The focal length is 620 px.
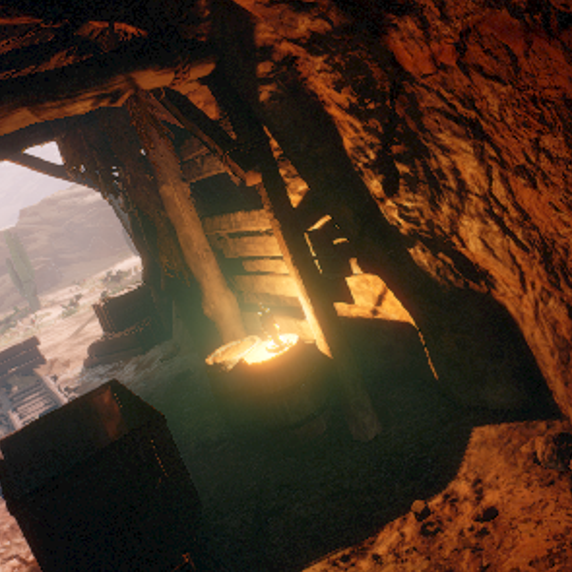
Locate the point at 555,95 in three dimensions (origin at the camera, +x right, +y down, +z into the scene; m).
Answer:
(1.48, -1.04, 3.16)

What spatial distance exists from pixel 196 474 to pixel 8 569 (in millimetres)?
1810

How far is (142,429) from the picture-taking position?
14.4 ft

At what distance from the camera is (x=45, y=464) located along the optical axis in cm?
551

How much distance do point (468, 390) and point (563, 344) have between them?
154 cm

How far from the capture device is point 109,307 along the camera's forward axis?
11804 mm

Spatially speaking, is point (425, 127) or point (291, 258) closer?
point (425, 127)

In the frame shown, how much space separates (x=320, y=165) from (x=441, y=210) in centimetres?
122

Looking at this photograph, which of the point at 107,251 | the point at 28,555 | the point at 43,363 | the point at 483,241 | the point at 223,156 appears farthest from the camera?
the point at 107,251

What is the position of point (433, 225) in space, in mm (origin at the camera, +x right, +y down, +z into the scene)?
(1154, -475, 4686)

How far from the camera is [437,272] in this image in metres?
4.98

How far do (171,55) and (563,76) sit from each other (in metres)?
3.01

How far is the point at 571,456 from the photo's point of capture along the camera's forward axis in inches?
175

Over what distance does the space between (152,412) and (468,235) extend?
2.61 meters

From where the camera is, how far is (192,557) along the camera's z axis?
488 centimetres

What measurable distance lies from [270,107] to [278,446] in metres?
3.25

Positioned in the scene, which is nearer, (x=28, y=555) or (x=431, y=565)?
(x=431, y=565)

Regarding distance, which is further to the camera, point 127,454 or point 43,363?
point 43,363

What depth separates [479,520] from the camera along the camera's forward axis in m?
4.33

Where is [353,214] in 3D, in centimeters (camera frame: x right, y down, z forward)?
(61, -65, 539)

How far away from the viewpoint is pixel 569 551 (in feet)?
12.5

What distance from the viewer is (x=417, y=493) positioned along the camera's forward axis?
4968mm

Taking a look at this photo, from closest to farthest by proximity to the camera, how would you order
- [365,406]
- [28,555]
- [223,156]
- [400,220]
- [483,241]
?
[483,241] < [400,220] < [223,156] < [365,406] < [28,555]
